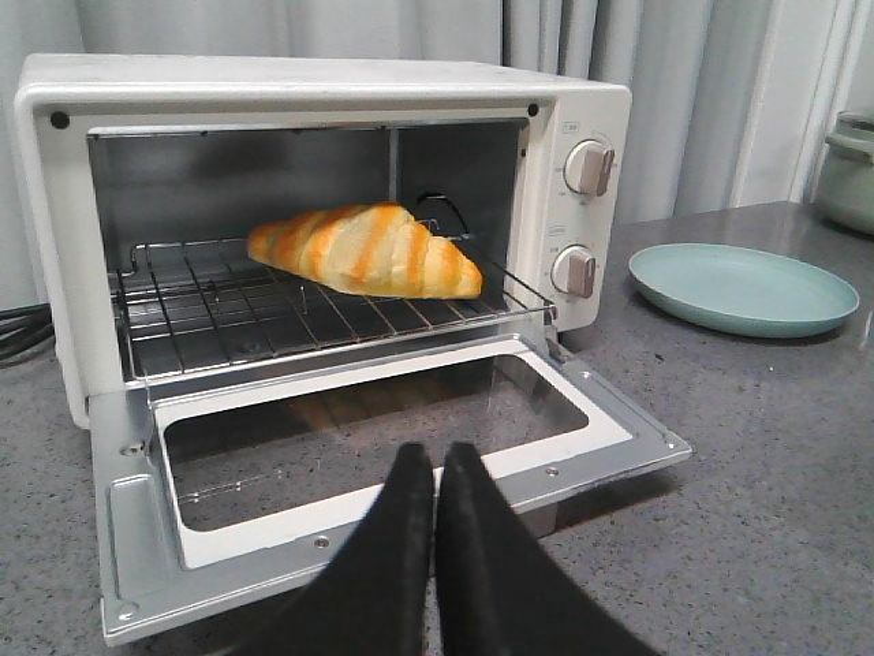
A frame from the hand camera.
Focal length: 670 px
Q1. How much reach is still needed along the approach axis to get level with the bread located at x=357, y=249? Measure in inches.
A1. 11.7 inches or so.

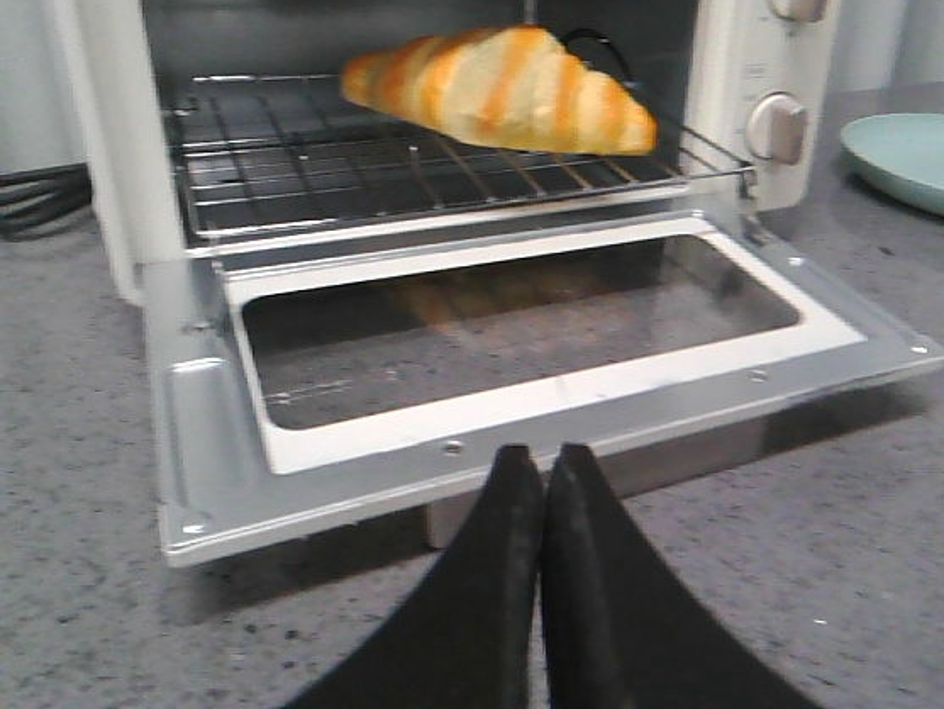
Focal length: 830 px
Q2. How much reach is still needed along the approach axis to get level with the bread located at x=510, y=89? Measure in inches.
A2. 11.2 inches or so.

